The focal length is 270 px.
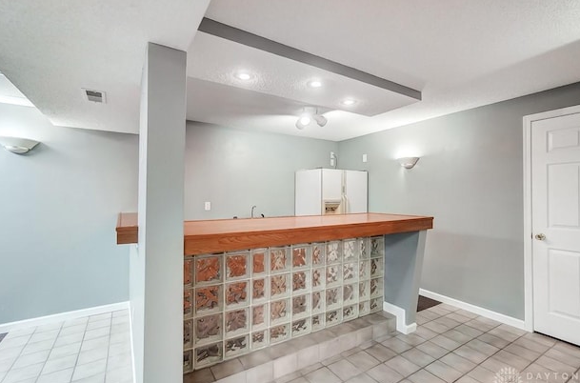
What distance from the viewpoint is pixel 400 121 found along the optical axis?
3.74m

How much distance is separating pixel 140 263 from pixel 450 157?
346 centimetres

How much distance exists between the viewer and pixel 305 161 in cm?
473

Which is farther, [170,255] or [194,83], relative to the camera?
[194,83]

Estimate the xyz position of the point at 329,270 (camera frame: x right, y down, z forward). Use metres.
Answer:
(0.34, 0.68, 2.36)

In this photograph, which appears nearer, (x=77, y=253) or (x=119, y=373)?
(x=119, y=373)

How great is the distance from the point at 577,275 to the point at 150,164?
354 centimetres

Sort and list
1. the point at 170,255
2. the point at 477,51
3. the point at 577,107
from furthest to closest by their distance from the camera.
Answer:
the point at 577,107, the point at 477,51, the point at 170,255

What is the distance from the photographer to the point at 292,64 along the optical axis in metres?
1.90

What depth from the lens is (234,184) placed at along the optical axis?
4104 millimetres

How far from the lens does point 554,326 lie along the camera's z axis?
251 centimetres

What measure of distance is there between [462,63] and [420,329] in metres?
2.43

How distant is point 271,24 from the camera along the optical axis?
160cm

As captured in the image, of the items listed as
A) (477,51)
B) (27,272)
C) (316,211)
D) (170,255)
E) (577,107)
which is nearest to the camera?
(170,255)

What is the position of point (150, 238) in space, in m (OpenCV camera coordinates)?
(-0.69, 0.23, 1.36)

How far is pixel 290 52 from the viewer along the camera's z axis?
1.84 meters

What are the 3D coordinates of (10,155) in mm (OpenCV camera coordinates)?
(-2895, -370, 2863)

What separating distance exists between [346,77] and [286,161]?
253 centimetres

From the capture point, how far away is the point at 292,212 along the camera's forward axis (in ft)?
15.2

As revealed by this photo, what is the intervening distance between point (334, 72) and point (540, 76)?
1.83 metres

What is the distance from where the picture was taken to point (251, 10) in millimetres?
1485

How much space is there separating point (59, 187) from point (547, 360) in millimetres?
4962

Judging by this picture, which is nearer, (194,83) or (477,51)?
(477,51)
